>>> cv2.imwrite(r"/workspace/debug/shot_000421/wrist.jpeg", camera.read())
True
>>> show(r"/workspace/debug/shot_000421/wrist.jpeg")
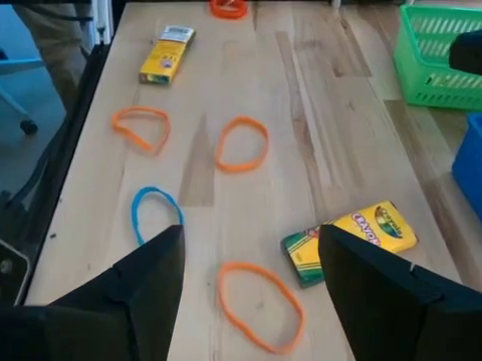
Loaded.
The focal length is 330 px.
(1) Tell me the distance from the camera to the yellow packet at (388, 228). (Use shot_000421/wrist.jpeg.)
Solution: 25.2 centimeters.
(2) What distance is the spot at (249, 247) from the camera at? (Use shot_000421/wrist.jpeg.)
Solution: 25.3 centimeters.
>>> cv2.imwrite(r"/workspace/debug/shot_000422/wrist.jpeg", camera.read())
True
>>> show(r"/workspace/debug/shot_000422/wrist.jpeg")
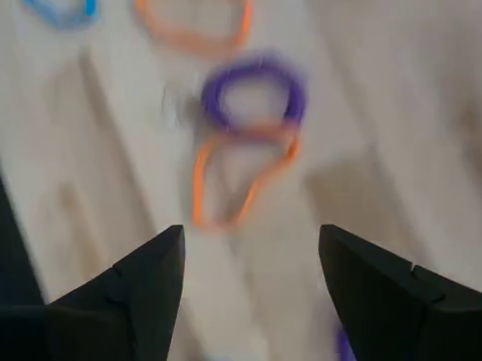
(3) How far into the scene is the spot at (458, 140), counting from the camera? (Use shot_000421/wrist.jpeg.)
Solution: 32.7 centimeters.
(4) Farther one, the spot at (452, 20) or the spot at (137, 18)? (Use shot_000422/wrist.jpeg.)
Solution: The spot at (137, 18).
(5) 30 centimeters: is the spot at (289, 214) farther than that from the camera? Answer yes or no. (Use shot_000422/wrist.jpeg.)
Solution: No.
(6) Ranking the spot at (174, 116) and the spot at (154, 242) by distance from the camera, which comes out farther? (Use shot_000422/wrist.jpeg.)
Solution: The spot at (174, 116).
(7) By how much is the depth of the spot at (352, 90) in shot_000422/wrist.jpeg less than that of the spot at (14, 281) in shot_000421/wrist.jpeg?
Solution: 4.3 centimeters.
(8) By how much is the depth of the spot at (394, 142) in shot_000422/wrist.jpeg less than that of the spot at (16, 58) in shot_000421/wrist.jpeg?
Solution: 153.2 centimeters.
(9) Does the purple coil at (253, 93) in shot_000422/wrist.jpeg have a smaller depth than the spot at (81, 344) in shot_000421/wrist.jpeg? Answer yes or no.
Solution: No.
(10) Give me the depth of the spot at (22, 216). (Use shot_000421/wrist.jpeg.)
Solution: 24.4 centimeters.
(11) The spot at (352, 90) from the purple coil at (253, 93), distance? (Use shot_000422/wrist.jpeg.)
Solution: 5.0 centimeters.
